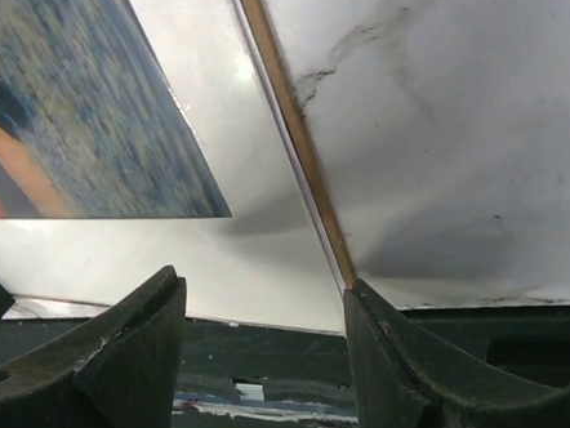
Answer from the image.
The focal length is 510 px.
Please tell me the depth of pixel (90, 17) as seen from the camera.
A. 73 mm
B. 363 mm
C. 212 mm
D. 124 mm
D
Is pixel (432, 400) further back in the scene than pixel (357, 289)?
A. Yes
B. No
B
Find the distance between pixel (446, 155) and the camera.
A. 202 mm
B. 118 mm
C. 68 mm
B
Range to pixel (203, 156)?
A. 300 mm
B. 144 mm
B
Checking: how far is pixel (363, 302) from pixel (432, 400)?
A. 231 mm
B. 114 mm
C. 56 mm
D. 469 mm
C
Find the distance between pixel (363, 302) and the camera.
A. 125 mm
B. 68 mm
A
